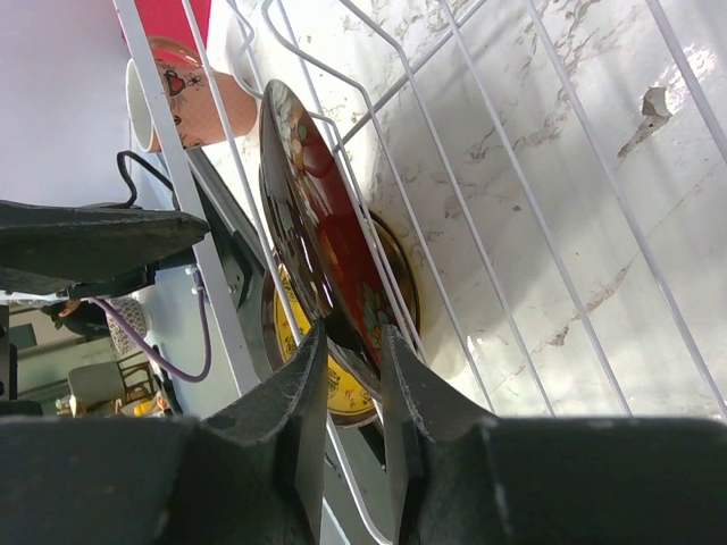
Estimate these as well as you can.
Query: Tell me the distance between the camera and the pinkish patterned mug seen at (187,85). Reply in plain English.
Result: I'd say 32.7 centimetres.
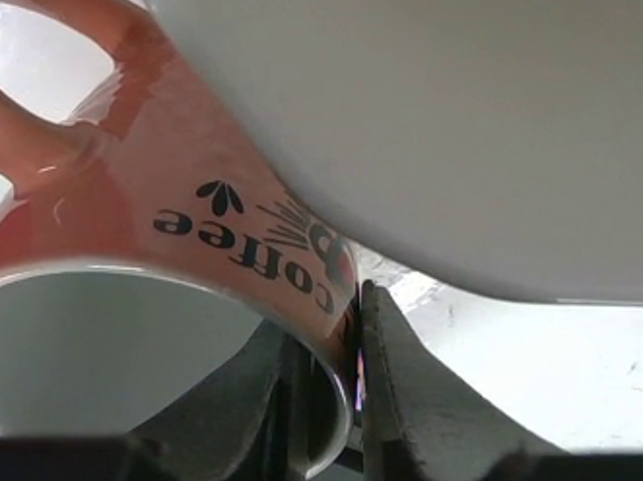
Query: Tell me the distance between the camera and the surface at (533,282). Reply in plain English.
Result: I'd say 6.6 centimetres.
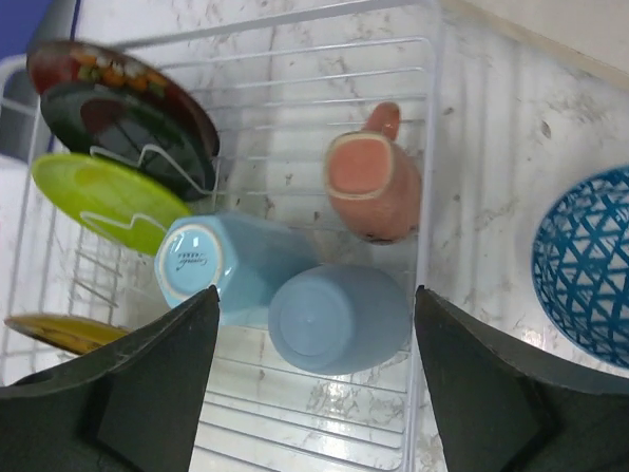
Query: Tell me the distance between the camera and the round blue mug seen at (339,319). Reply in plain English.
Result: I'd say 21.5 centimetres.
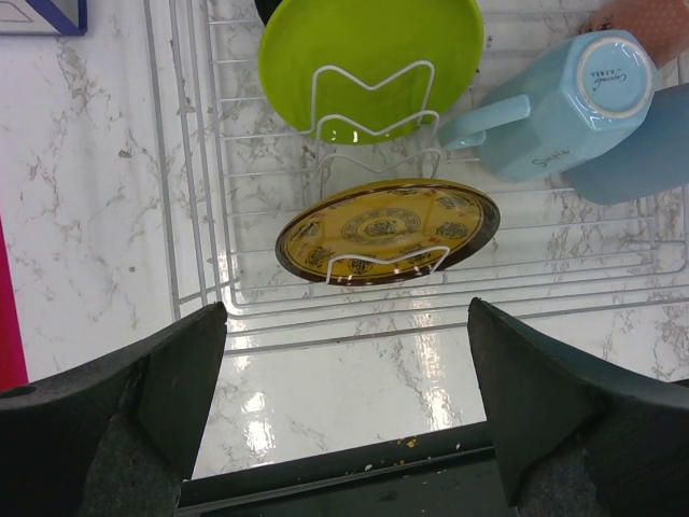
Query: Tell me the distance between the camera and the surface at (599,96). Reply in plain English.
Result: I'd say 23.9 centimetres.
